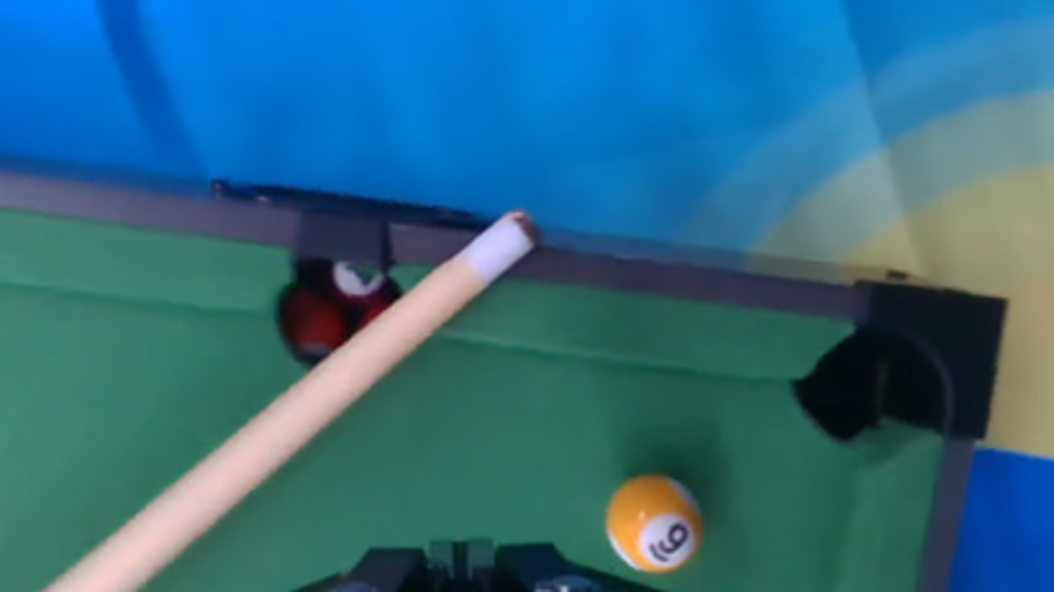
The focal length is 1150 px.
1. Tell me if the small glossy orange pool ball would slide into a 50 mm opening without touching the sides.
Yep.
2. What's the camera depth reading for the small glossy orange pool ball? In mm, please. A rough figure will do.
304
